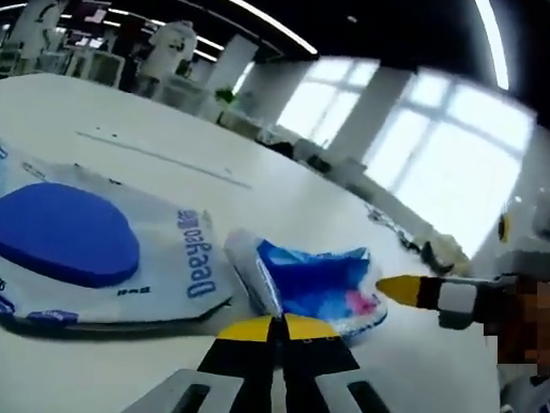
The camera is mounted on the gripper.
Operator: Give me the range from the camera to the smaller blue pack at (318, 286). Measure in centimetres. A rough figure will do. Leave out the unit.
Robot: 15
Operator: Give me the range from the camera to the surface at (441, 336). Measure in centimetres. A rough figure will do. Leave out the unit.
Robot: 26
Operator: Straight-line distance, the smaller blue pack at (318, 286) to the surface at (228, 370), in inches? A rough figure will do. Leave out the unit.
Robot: 4
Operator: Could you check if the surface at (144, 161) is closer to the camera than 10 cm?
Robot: No.
